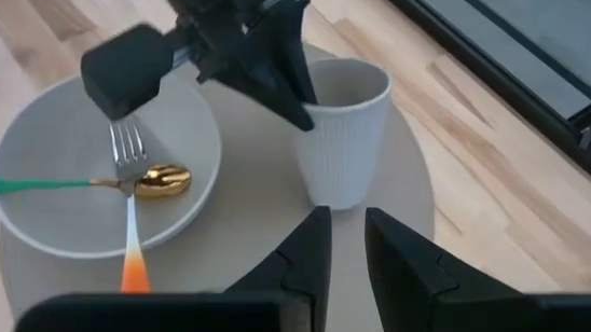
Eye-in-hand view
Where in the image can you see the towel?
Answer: No towel in view, so I can't say.
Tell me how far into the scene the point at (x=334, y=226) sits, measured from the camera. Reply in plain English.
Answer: I'd say 0.309 metres.
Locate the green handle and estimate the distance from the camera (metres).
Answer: (x=35, y=184), 0.257 metres
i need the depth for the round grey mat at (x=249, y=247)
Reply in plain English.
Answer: Around 0.298 metres.
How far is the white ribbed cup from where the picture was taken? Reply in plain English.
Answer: Maybe 0.233 metres.
